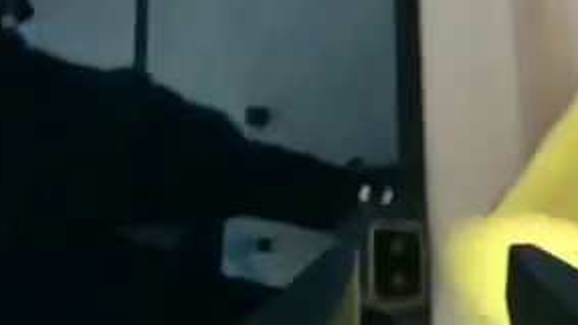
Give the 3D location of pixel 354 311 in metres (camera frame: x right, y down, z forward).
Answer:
(0.009, 0.020, 0.088)

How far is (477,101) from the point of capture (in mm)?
371

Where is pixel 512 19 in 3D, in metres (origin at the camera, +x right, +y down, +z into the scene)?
(0.127, -0.082, 0.361)

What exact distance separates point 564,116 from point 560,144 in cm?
1.5

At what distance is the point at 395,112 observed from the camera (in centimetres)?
41.3

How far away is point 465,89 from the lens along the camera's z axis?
378 mm

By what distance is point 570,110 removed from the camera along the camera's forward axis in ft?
1.039

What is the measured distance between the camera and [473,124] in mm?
371

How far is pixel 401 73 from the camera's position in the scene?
0.414 meters

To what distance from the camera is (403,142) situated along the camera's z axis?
406 millimetres

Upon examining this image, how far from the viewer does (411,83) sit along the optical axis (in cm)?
40.7

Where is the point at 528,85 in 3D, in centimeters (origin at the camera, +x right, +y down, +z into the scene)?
(13.2, -4.3, 34.9)

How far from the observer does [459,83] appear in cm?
38.2
